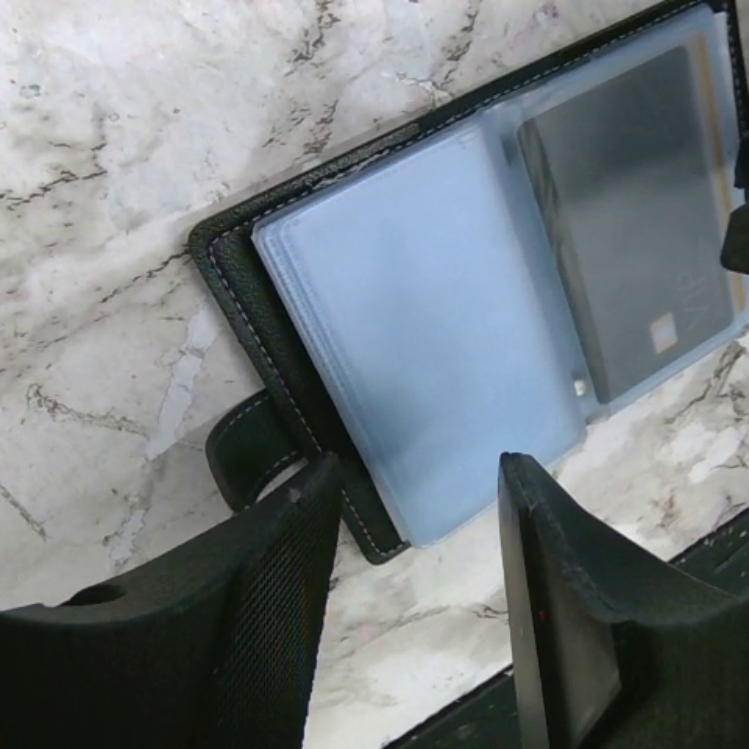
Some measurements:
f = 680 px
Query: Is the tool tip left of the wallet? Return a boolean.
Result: true
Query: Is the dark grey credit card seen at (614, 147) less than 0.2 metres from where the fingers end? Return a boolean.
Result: true
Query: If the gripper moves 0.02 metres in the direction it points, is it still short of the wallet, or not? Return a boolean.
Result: true
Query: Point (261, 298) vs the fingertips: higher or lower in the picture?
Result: higher
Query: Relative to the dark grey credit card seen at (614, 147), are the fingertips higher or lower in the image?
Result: lower
